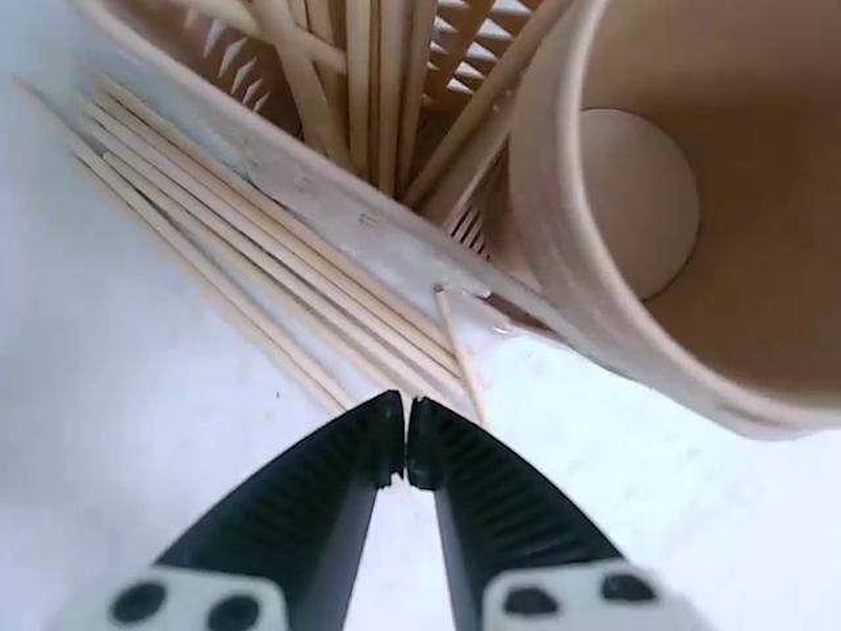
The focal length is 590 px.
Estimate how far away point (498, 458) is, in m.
0.109
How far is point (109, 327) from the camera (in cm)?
23.3
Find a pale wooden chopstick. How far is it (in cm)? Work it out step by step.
Position in the image: (241, 191)
Edges: (104, 90), (447, 349)
Span in pixels = sqrt((447 - 104)^2 + (349 - 90)^2) = 430 px
True span ≈ 16.7 cm
Depth = focal length * true span / span in pixels = 590 * 16.7 / 430 = 22.9 cm
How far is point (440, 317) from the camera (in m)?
0.252
